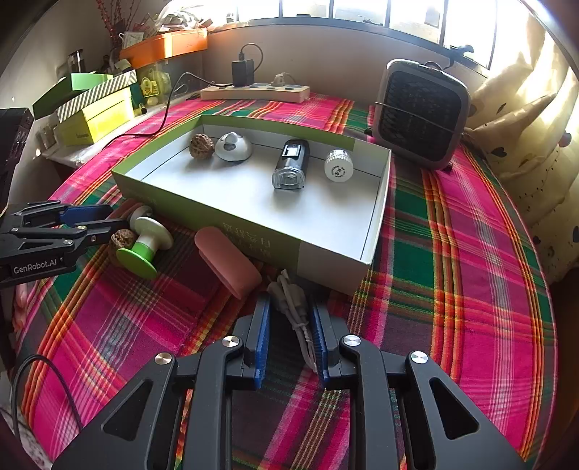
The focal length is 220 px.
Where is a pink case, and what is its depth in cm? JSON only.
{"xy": [232, 266], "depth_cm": 12.0}
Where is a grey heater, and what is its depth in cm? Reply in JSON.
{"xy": [421, 113], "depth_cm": 19.6}
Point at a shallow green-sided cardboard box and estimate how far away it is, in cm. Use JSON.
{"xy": [340, 270], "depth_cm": 11.7}
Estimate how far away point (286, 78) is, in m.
0.41
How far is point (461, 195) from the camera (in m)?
0.21
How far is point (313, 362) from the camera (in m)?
0.10
